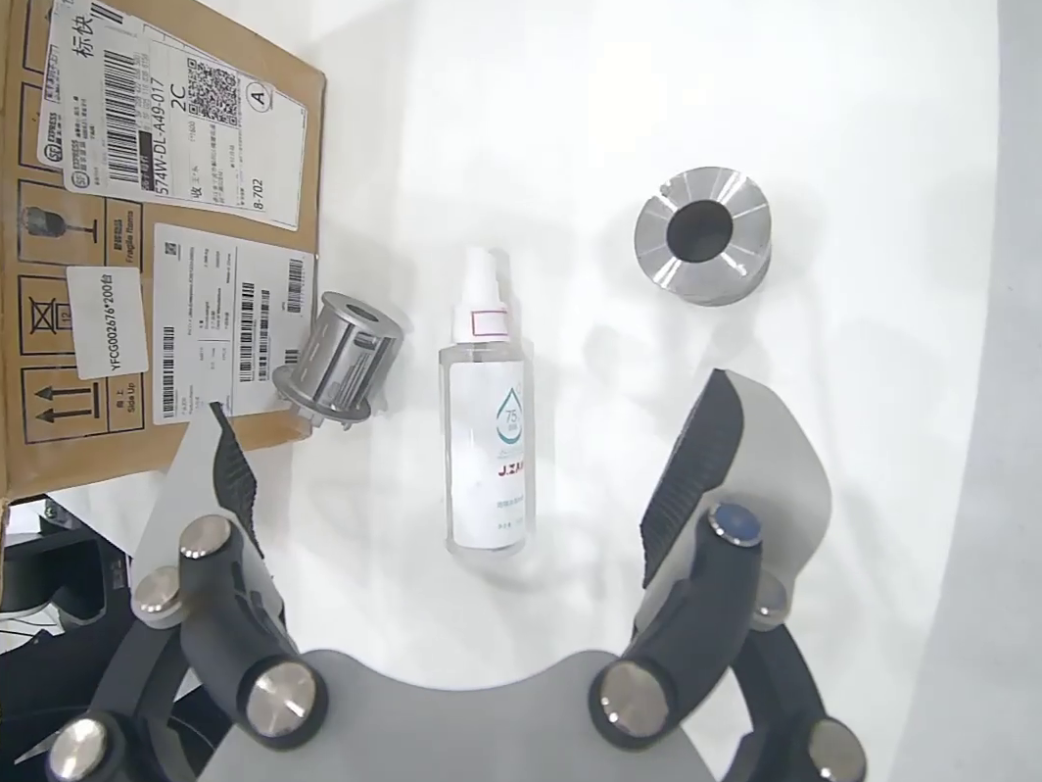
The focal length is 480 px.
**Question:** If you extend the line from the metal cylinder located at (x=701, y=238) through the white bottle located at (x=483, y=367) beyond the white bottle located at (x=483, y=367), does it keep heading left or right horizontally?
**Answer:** left

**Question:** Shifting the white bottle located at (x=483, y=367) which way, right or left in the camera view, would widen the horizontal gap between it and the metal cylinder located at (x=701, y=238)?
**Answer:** left

